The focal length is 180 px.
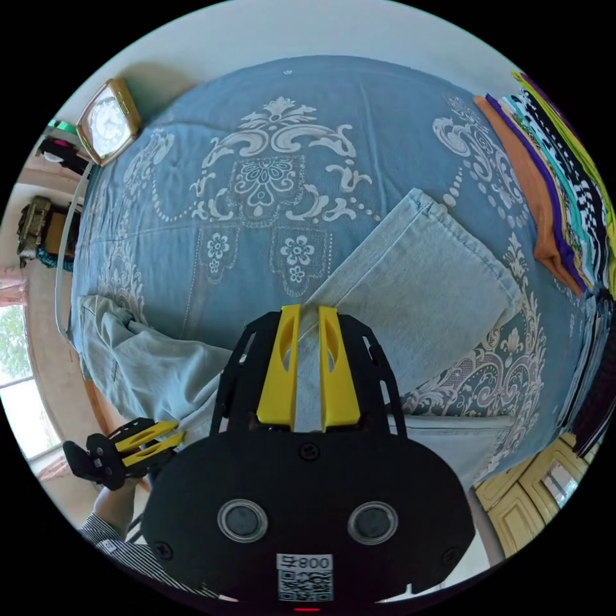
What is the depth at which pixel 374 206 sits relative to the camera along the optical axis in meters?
0.287

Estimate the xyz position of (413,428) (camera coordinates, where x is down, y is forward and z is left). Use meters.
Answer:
(0.237, 0.291, -0.210)

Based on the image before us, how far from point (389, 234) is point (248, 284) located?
27.6 centimetres

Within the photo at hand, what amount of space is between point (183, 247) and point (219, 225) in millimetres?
113

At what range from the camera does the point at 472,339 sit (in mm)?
273

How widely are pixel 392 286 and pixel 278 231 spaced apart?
22.9 cm

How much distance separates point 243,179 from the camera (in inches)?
12.41

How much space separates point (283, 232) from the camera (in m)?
0.314

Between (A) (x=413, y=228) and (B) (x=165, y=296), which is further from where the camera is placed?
(B) (x=165, y=296)

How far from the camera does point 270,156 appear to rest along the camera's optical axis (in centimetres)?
30.2

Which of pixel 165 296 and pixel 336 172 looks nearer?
pixel 336 172

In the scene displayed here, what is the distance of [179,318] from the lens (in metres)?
0.364

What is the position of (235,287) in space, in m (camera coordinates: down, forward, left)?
(-0.051, 0.335, 0.150)

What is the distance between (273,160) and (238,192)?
105mm

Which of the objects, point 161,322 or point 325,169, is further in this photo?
point 161,322

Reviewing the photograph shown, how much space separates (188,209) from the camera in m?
0.340

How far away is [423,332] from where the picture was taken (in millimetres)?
289

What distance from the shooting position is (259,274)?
326 millimetres

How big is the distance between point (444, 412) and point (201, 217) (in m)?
0.693

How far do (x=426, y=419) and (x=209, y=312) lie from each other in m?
0.503

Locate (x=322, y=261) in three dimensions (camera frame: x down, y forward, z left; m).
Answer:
(-0.092, 0.308, -0.019)
